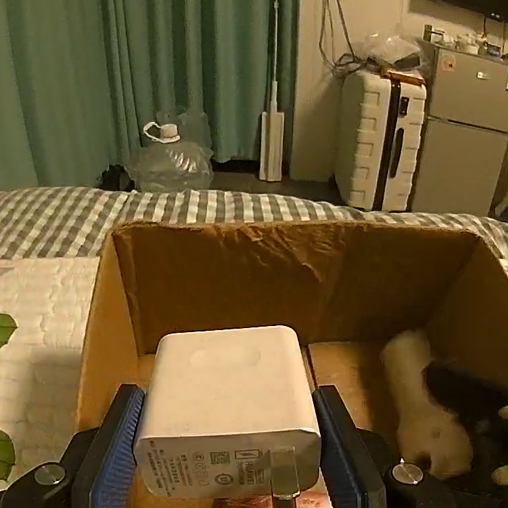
Horizontal move in the image needed to bring the small white box at column 228, row 398 to the cardboard box at column 345, row 285: right.
Pushing the small white box at column 228, row 398 to the cardboard box at column 345, row 285 moves it, in depth from the camera, farther
The answer for where the cardboard box at column 345, row 285 is vertically in the image relative to the small white box at column 228, row 398 is up.
